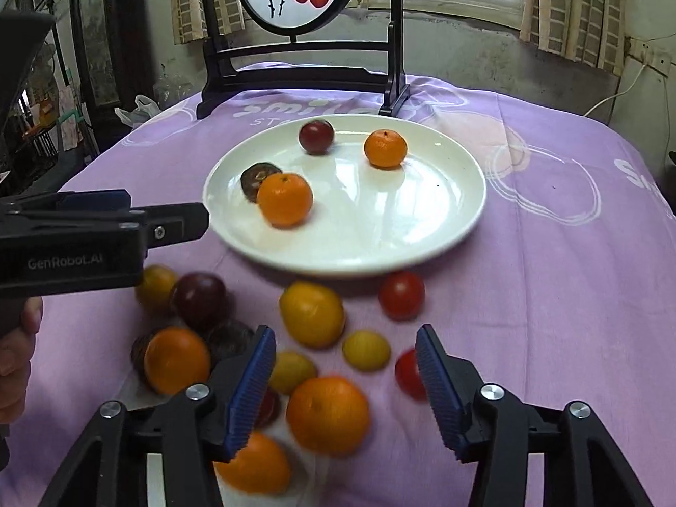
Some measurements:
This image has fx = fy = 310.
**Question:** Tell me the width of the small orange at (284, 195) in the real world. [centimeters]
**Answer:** 4.4 cm

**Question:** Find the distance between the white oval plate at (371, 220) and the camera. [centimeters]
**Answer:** 26.6 cm

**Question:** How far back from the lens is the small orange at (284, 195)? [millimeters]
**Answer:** 241 mm

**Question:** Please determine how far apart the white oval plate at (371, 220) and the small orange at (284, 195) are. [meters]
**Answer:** 0.077 m

